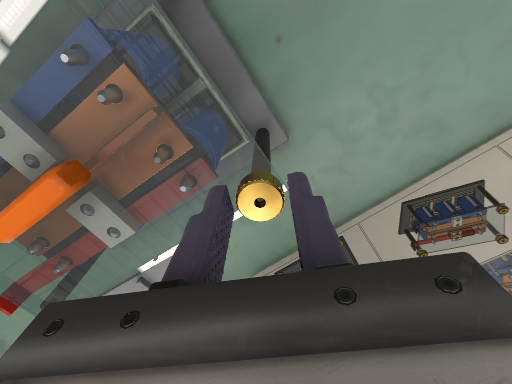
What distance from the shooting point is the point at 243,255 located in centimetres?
35.0

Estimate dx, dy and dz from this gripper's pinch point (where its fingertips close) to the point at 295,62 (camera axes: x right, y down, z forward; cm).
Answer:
(3.4, -11.9, 8.3)

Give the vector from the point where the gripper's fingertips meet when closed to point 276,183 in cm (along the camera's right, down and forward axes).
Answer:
(0.9, -0.6, -1.0)

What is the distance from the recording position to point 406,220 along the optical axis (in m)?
0.28

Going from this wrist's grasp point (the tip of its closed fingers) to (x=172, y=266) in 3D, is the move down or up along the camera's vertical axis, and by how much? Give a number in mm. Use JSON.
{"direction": "down", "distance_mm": 26}

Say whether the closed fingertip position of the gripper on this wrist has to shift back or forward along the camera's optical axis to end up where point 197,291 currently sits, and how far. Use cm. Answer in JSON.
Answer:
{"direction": "back", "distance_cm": 8.7}

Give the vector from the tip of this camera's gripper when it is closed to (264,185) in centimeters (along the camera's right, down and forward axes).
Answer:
(0.2, -0.4, -1.4)

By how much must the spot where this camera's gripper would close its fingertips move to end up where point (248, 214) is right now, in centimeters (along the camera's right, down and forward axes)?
(-0.6, 1.2, -0.5)

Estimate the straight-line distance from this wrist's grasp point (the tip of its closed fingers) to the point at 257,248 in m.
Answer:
0.20

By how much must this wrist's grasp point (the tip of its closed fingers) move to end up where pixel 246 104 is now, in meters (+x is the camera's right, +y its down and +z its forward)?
(-0.011, -0.083, 0.091)

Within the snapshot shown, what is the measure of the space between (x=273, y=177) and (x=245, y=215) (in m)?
0.03

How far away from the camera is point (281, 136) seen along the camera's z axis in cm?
25.8

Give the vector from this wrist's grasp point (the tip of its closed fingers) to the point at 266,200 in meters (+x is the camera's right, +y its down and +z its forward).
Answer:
(0.004, 0.004, -0.010)

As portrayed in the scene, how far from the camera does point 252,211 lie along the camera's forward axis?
14.7 centimetres

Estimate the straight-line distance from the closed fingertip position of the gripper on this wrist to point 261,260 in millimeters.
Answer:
221

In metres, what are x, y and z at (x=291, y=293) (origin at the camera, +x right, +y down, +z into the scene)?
(0.008, 0.023, 0.059)

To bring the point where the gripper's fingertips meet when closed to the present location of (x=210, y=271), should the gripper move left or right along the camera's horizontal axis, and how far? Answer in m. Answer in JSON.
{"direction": "left", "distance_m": 0.020}

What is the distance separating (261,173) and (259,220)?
0.03 m

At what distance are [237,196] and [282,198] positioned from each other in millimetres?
25

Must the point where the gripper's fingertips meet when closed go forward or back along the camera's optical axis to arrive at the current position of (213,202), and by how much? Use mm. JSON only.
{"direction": "back", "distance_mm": 20}
